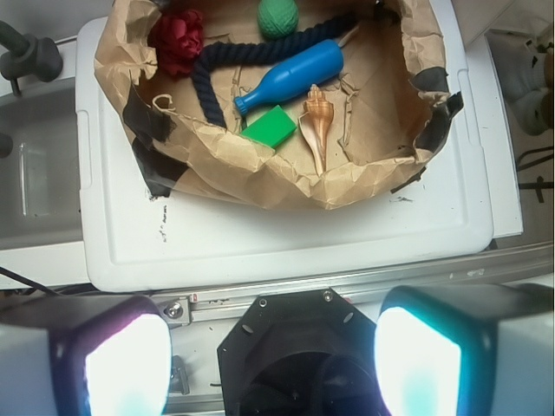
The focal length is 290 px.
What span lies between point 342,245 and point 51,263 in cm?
29.9

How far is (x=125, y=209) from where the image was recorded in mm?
282

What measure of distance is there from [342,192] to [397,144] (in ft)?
0.472

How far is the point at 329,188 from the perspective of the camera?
0.170m

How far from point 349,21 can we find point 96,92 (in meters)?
0.268

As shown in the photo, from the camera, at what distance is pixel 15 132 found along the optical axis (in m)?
0.295

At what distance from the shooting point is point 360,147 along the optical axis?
27.9 centimetres

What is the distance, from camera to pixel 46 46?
0.277 metres

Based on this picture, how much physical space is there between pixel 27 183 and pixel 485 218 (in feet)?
1.579

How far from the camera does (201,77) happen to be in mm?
269

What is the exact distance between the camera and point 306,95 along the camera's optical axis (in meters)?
0.283

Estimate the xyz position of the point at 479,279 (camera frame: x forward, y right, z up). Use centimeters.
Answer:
(27.5, 21.8, -6.8)

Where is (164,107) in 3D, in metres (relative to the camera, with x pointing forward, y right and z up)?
(0.162, -0.057, 0.060)

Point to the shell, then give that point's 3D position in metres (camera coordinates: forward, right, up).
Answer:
(318, 121), at (0.263, 0.051, 0.084)

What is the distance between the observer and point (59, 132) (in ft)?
0.961
